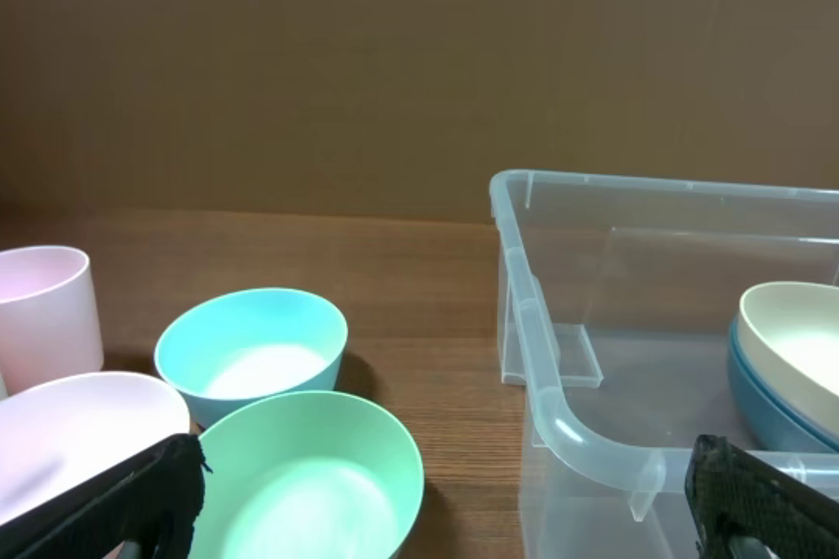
Toward the container at 636,255 in the image: is the small pale pink bowl at 66,429 moved up or down?
up
In terms of the image's left and right, which way does the container at 636,255 go to reach the pink cup at 45,300?
left
So if the pink cup at 45,300 were to go to where the small pale pink bowl at 66,429 is, what's that move in the camera's left/right, up/down and forward/back? Report lengths in cm.
right by 2.0 cm, down by 7.3 cm, back by 1.0 cm
